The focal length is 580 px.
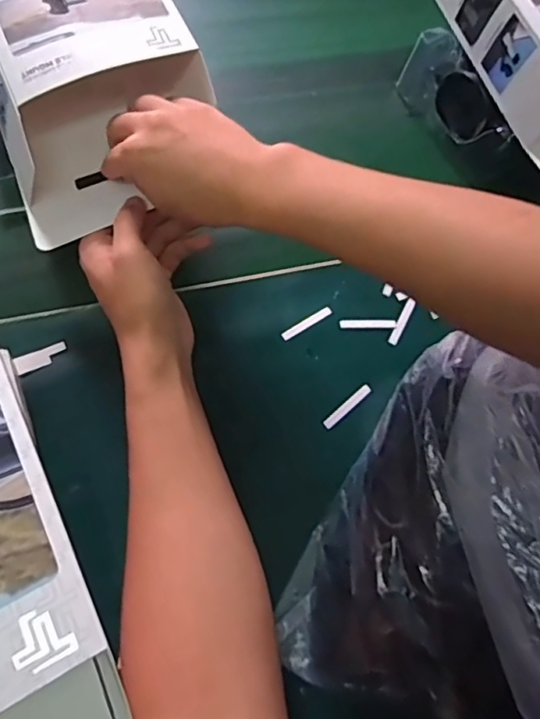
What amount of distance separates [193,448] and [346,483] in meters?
0.117

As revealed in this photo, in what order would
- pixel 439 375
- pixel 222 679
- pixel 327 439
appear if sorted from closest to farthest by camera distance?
pixel 222 679 → pixel 439 375 → pixel 327 439

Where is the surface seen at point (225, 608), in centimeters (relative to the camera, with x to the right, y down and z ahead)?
(-2.5, 13.2, 34.9)

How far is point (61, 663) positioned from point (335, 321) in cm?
29.4

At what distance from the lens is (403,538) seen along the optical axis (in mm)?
373

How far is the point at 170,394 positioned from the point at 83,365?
100 mm

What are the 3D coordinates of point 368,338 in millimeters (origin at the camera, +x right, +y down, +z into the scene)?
(78, -21, 472)

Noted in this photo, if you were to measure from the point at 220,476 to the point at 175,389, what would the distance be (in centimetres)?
6.2

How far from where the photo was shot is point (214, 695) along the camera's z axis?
1.065 ft

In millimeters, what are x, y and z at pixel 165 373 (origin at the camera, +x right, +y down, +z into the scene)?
(-67, 6, 378)

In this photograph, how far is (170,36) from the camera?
1.244 feet

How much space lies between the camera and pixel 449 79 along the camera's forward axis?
0.510 metres

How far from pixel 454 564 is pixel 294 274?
0.789 ft

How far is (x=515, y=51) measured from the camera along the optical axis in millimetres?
450

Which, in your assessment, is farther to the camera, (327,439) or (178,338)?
(327,439)

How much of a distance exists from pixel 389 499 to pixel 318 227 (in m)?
0.174

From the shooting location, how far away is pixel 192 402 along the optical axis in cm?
38.8

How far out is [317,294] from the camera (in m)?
0.478

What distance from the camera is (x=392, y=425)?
0.394 meters

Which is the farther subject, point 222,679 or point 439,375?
point 439,375

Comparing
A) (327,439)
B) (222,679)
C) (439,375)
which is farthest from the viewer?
(327,439)

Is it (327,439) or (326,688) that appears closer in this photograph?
(326,688)

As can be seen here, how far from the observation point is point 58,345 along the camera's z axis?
43.4cm
